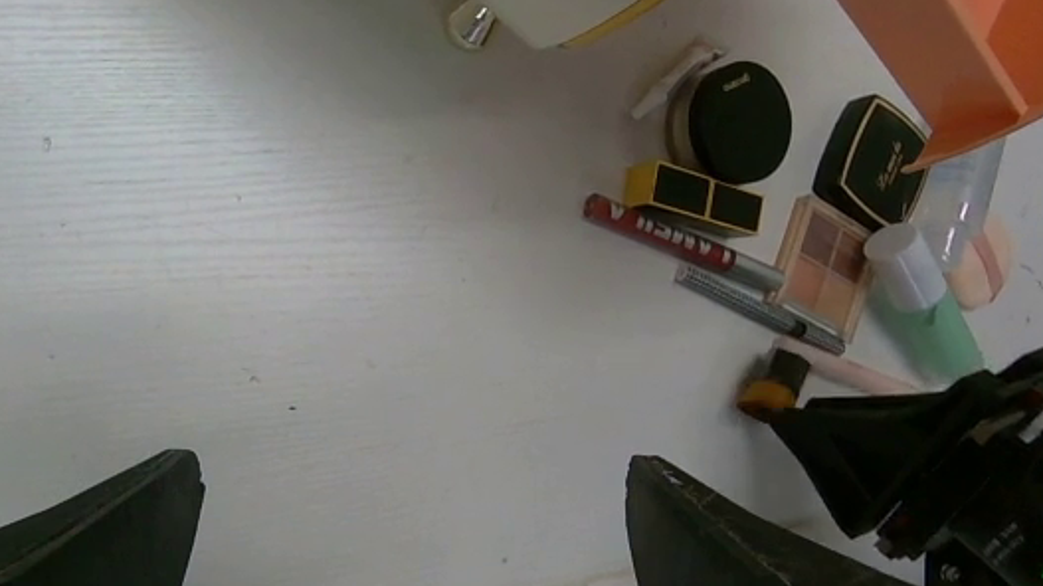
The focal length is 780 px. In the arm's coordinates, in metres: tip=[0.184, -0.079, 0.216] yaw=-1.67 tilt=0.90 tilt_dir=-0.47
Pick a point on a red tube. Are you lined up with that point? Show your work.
Red tube: pixel (660, 232)
Where the gripper would land if lowered straight down: (231, 393)
Error right in the picture ≈ 0.216 m
Error up in the picture ≈ 0.079 m
Picture right, in the arm's axes = (cos(yaw), sin(yaw)) = (cos(-1.67), sin(-1.67)) = (-0.099, -0.995)
Picture up, in the arm's axes = (-sin(yaw), cos(yaw)) = (0.995, -0.099)
Move = error right × picture right + error up × picture up = 0.216 × (-0.099, -0.995) + 0.079 × (0.995, -0.099) = (0.057, -0.223) m
Target = tip + move = (0.184, -0.079) + (0.057, -0.223) = (0.241, -0.302) m
Length of the move = √(0.057² + (-0.223)²) = 0.230 m
Lined up (within 0.02 m)? 0.230 ≥ 0.02, so no
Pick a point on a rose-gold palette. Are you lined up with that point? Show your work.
Rose-gold palette: pixel (824, 264)
Where the gripper would land if lowered straight down: (231, 393)
Error right in the picture ≈ 0.340 m
Error up in the picture ≈ 0.067 m
Picture right, in the arm's axes = (cos(yaw), sin(yaw)) = (cos(-1.67), sin(-1.67)) = (-0.099, -0.995)
Picture up, in the arm's axes = (-sin(yaw), cos(yaw)) = (0.995, -0.099)
Move = error right × picture right + error up × picture up = 0.340 × (-0.099, -0.995) + 0.067 × (0.995, -0.099) = (0.033, -0.345) m
Target = tip + move = (0.184, -0.079) + (0.033, -0.345) = (0.217, -0.424) m
Length of the move = √(0.033² + (-0.345)²) = 0.347 m
Lined up (within 0.02 m)? 0.347 ≥ 0.02, so no
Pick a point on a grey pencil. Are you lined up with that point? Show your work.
Grey pencil: pixel (762, 311)
Where the gripper would land if lowered straight down: (231, 393)
Error right in the picture ≈ 0.297 m
Error up in the picture ≈ 0.039 m
Picture right, in the arm's axes = (cos(yaw), sin(yaw)) = (cos(-1.67), sin(-1.67)) = (-0.099, -0.995)
Picture up, in the arm's axes = (-sin(yaw), cos(yaw)) = (0.995, -0.099)
Move = error right × picture right + error up × picture up = 0.297 × (-0.099, -0.995) + 0.039 × (0.995, -0.099) = (0.009, -0.299) m
Target = tip + move = (0.184, -0.079) + (0.009, -0.299) = (0.193, -0.378) m
Length of the move = √(0.009² + (-0.299)²) = 0.299 m
Lined up (within 0.02 m)? 0.299 ≥ 0.02, so no
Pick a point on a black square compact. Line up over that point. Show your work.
Black square compact: pixel (871, 157)
Where the gripper would land if lowered straight down: (231, 393)
Error right in the picture ≈ 0.360 m
Error up in the picture ≈ 0.128 m
Picture right, in the arm's axes = (cos(yaw), sin(yaw)) = (cos(-1.67), sin(-1.67)) = (-0.099, -0.995)
Picture up, in the arm's axes = (-sin(yaw), cos(yaw)) = (0.995, -0.099)
Move = error right × picture right + error up × picture up = 0.360 × (-0.099, -0.995) + 0.128 × (0.995, -0.099) = (0.092, -0.371) m
Target = tip + move = (0.184, -0.079) + (0.092, -0.371) = (0.276, -0.450) m
Length of the move = √(0.092² + (-0.371)²) = 0.382 m
Lined up already (within 0.02 m)? 0.382 ≥ 0.02, so no
